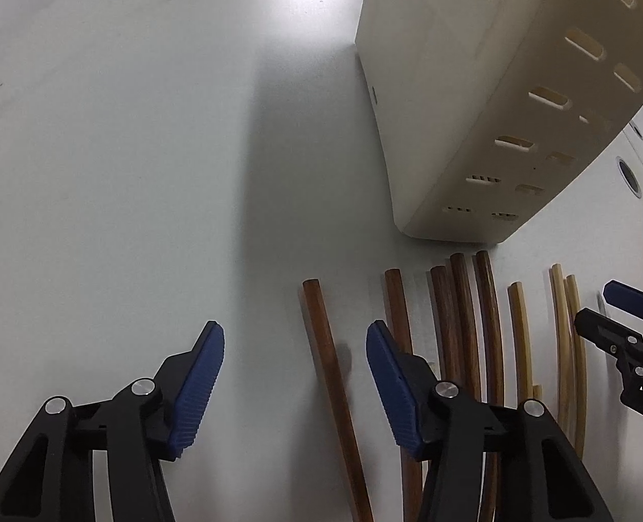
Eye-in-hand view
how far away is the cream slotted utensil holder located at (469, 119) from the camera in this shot Depth: 8.4 cm.
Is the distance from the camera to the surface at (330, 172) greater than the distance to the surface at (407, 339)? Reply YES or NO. YES
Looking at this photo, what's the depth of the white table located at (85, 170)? Its depth is about 14.3 cm.
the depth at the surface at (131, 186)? Close to 14.5 cm.
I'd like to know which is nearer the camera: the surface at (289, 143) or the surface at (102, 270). Should be the surface at (102, 270).
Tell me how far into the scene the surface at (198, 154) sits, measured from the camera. Roughly 15.8 cm from the viewpoint.
